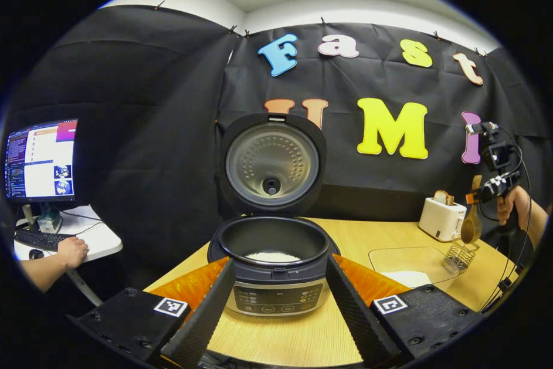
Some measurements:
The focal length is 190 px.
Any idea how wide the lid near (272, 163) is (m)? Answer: 0.215 m
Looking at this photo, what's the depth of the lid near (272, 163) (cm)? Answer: 38.5 cm
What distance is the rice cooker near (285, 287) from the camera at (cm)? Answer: 19.1 cm
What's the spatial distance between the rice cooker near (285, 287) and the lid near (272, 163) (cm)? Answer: 27.2 cm
